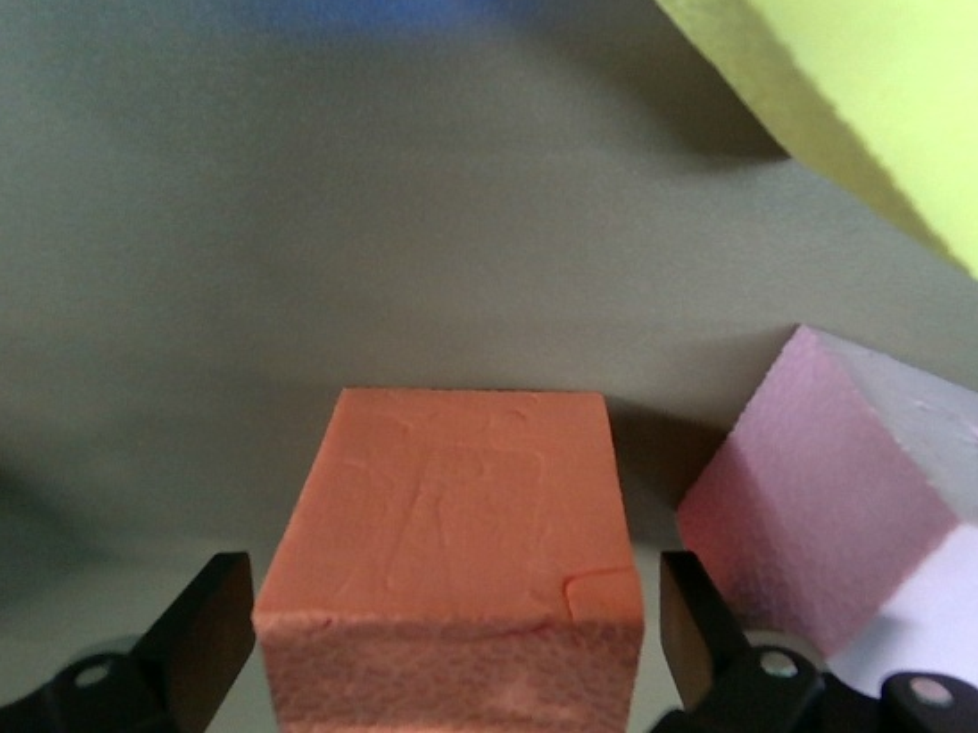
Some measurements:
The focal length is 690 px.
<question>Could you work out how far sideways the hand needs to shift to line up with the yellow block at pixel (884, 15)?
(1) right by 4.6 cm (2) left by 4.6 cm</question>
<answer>1</answer>
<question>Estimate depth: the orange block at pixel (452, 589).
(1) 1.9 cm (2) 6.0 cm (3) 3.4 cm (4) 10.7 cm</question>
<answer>4</answer>
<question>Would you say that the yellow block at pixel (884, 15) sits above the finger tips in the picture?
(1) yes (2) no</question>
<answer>1</answer>
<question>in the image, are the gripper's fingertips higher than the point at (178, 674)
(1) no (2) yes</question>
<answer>2</answer>
